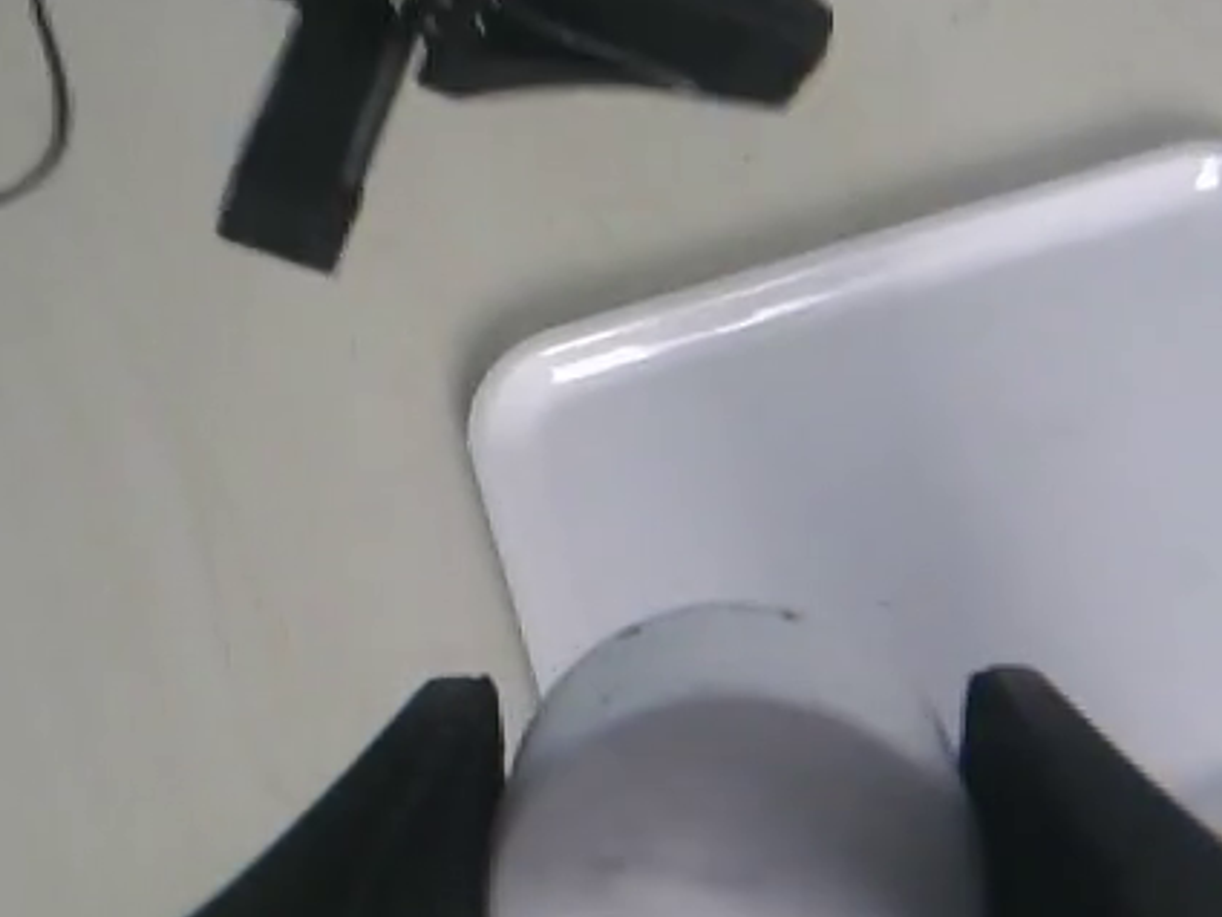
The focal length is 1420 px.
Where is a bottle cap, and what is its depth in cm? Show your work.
Position in the image: (733, 901)
Opposite edges: (494, 867), (975, 867)
Apparent span = 975 - 494 = 481 px
True span ~ 3.4 cm
Distance from the camera = focal length * true span / apparent span = 1420 * 3.4 / 481 = 10.0 cm
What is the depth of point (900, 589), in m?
0.38
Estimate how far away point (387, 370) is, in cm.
40.6
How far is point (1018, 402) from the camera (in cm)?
40.1
